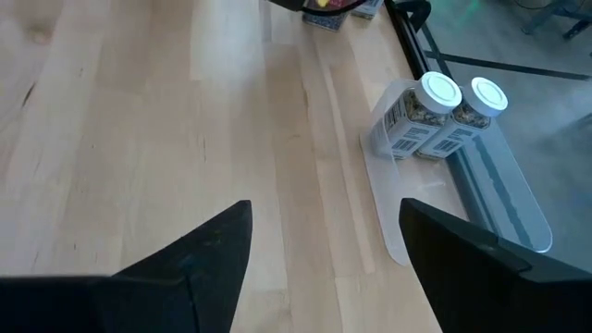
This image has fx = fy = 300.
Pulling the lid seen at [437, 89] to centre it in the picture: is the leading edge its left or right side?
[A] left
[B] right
[A]
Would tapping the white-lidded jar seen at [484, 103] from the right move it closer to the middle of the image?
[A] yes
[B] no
[A]
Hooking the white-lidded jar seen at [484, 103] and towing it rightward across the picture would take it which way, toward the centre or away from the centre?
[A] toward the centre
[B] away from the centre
[B]
